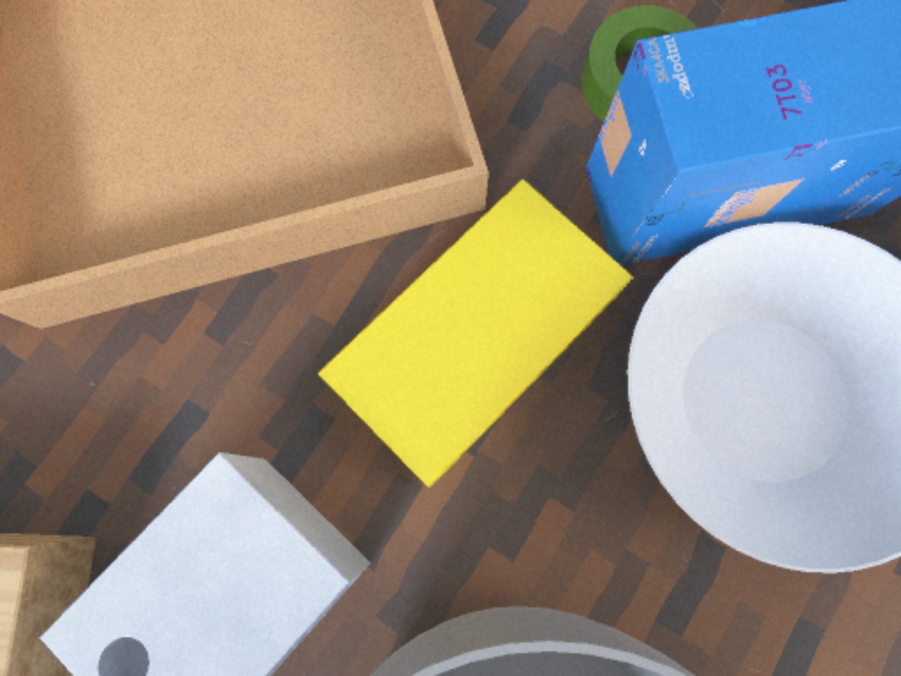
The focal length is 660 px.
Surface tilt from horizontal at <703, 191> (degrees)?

90 degrees.

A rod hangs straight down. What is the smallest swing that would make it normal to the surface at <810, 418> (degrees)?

0 degrees.

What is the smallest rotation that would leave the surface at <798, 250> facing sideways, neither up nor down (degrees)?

40 degrees.

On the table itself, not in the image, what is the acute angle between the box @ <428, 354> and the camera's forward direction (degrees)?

48 degrees.

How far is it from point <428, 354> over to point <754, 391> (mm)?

140 mm.

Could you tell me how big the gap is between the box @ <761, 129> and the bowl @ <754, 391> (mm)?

5 mm.

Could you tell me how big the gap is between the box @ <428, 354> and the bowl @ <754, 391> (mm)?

13 mm.

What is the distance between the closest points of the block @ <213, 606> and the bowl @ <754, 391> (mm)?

113 mm.

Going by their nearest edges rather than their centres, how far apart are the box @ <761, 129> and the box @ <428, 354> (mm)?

8 mm.

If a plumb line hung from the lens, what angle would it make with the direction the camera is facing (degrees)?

13 degrees.

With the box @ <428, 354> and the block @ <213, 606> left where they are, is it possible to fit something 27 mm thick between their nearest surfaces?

Yes.

